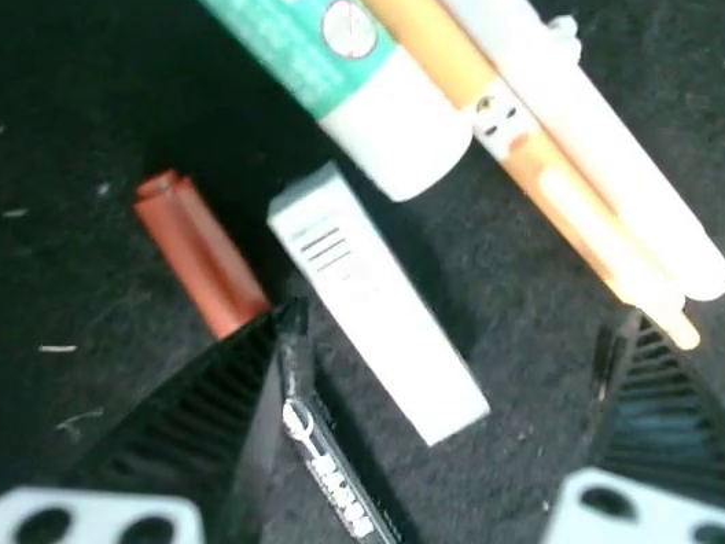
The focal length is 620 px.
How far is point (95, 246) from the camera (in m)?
0.137
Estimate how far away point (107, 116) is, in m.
0.131
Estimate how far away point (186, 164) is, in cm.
13.5
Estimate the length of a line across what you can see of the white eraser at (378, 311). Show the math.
Actual size: about 6.8 cm
Edges: (295, 185), (456, 430)
Size in pixels = sqrt((456 - 295)^2 + (430 - 185)^2) = 293 px
